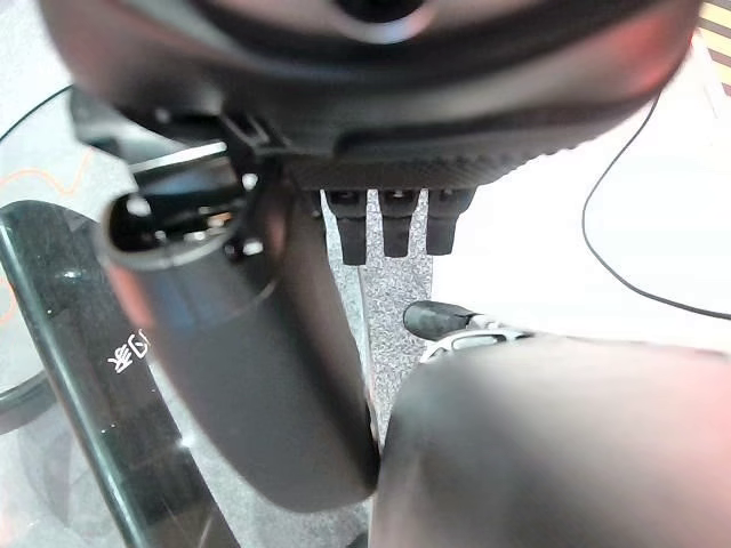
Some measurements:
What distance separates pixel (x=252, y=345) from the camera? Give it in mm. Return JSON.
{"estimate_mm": 53}
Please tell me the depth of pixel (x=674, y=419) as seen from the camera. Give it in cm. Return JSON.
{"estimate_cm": 6.7}
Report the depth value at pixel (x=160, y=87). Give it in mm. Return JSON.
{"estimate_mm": 44}
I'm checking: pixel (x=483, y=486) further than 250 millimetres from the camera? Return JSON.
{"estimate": false}
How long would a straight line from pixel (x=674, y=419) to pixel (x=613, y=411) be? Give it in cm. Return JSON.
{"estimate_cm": 1.7}
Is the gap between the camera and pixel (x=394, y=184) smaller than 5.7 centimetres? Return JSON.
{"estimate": false}
